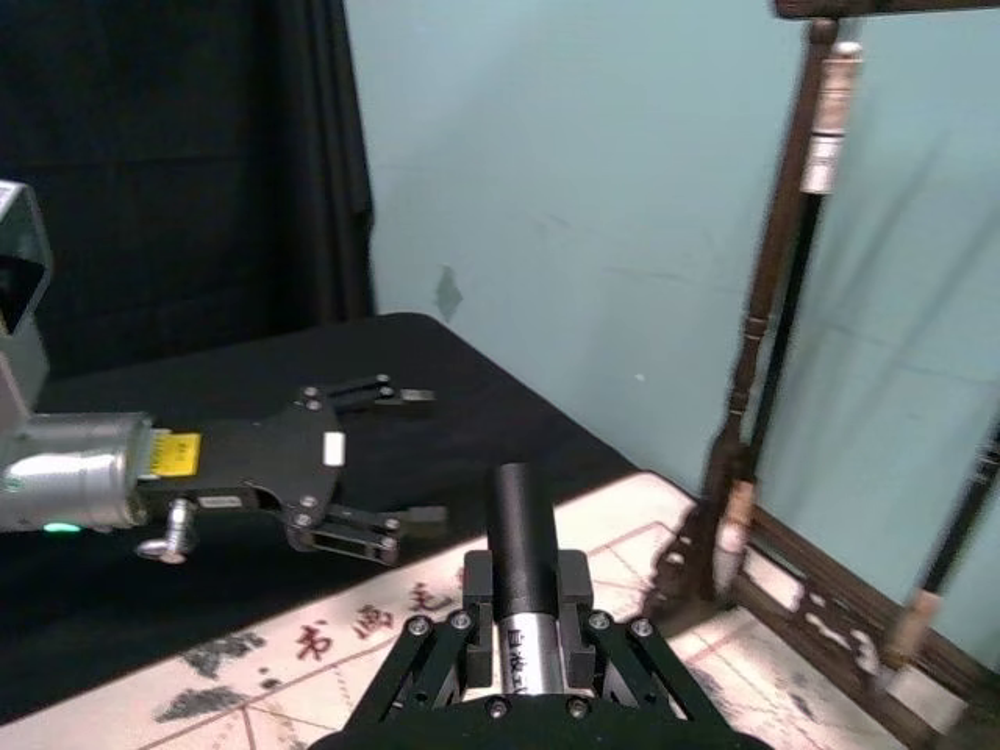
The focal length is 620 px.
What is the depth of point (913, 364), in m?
0.330
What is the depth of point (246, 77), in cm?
80.8
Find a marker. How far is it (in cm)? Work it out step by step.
Position in the image: (519, 539)
Edge pixels: (494, 580), (557, 577)
Size in pixels = sqrt((557 - 494)**2 + (580 - 577)**2) = 63 px
Physical size ~ 1.6 cm
Depth = focal length * physical size / size in pixels = 620 * 1.6 / 63 = 15.7 cm
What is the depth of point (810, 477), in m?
0.400
